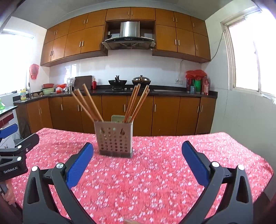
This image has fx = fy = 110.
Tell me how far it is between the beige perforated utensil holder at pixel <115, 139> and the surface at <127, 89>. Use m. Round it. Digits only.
1.4
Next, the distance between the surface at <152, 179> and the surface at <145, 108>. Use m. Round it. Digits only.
1.3
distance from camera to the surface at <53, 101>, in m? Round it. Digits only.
1.5
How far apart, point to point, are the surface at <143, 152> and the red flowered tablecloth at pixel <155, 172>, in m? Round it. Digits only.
0.1
